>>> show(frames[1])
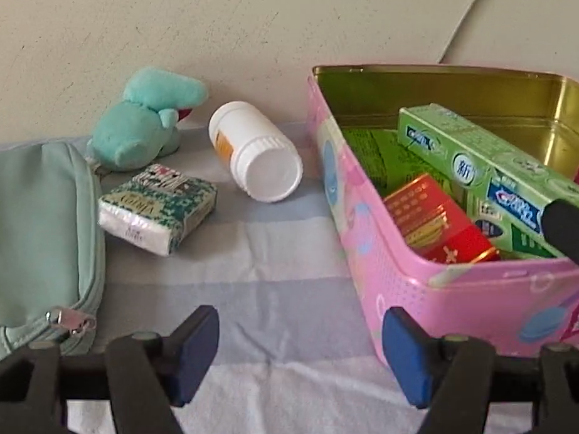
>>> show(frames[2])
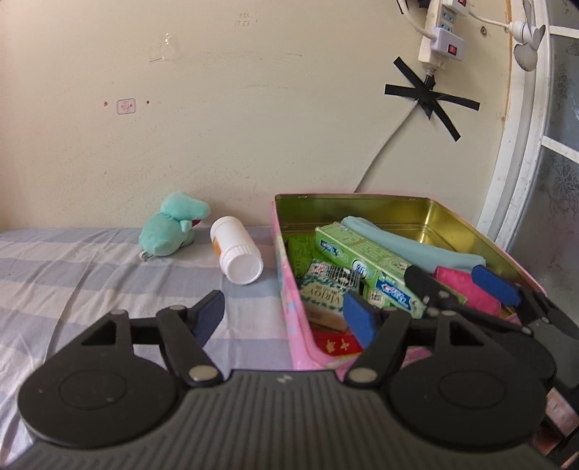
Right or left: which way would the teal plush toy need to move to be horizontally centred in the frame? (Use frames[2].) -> Right.
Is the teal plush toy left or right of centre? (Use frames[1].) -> Left.
